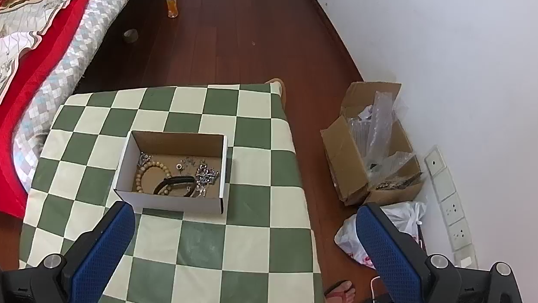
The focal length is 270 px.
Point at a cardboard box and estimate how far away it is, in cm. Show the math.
Position in the image: (168, 148)
Edge pixels: (168, 210), (172, 132)
Size in pixels = sqrt((172 - 168)^2 + (210 - 132)^2) = 78 px
True size: about 13.6 cm
Distance = focal length * true size / size in pixels = 270 * 13.6 / 78 = 47.1 cm
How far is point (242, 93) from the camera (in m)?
0.618
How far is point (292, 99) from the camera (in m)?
1.236
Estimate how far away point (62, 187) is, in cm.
43.7
